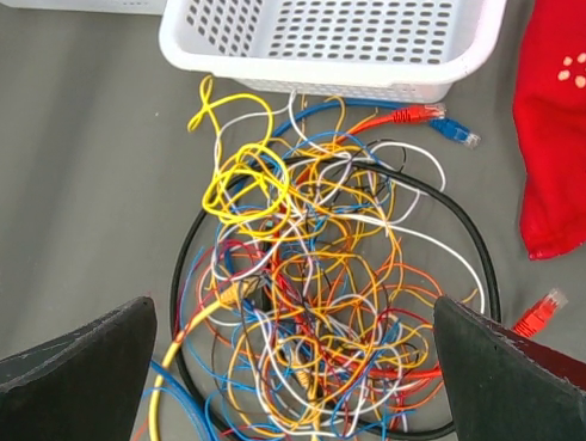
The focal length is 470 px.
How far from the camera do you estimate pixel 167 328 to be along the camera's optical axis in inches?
17.23

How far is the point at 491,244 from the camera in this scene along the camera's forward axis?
36.6cm

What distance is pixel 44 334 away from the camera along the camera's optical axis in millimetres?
484

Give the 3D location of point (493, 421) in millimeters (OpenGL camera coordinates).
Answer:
(45, -45, -101)

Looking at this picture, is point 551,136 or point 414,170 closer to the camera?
point 551,136

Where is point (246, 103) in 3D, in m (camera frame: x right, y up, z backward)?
(-0.046, 0.117, -0.478)

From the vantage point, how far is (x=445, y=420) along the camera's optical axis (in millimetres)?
341

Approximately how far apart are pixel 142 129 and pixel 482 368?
475mm

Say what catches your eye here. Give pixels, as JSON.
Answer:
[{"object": "thicker black cable", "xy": [483, 255]}]

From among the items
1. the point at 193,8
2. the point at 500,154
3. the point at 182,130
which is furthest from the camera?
the point at 182,130

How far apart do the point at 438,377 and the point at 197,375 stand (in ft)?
0.685

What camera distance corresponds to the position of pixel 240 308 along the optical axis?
1.301ft

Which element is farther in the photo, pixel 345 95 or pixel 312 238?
pixel 345 95

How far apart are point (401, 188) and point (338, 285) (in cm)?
10.0

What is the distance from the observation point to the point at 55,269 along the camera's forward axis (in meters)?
0.501

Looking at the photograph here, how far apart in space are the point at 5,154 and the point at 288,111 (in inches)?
14.22

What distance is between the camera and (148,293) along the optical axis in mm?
455

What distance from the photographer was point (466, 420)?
117 millimetres
